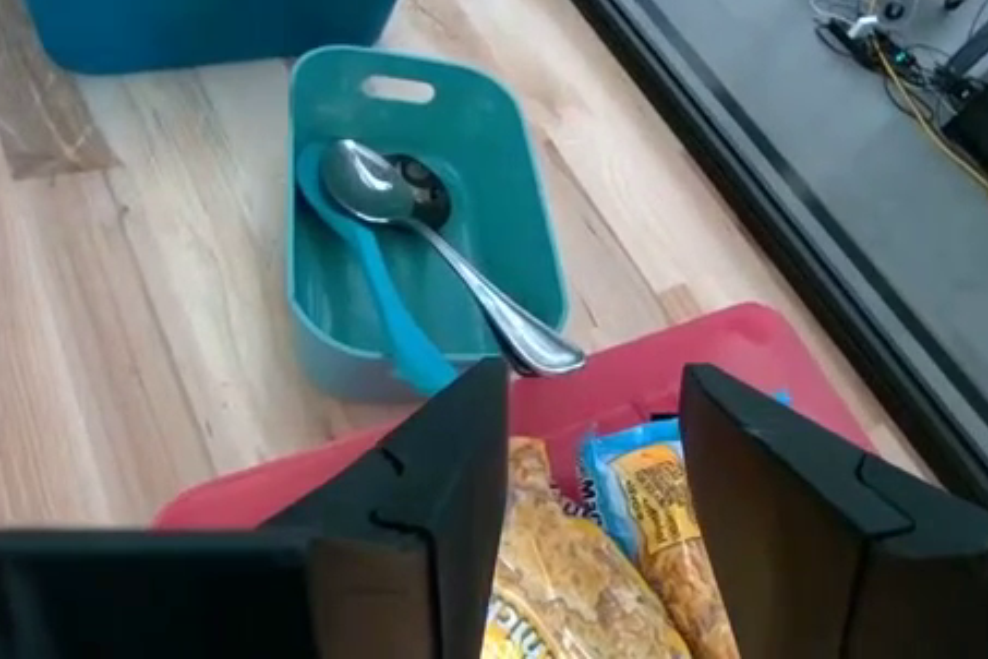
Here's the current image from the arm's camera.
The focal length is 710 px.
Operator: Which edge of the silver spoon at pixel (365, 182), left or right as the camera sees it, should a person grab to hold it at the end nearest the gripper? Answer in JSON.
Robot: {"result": "right"}
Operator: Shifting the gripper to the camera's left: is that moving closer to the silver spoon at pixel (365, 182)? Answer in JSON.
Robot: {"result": "yes"}
